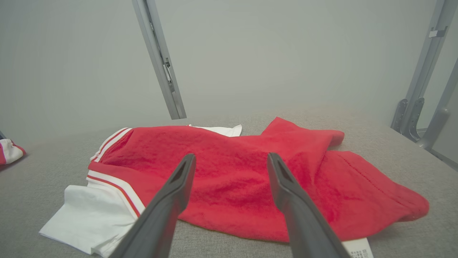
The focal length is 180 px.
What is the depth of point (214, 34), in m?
0.638
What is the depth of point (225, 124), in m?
0.402
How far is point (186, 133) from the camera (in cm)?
26.6
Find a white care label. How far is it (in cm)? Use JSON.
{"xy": [356, 246], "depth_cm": 14.9}
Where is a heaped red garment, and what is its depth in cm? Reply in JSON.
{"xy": [361, 201], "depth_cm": 16.6}
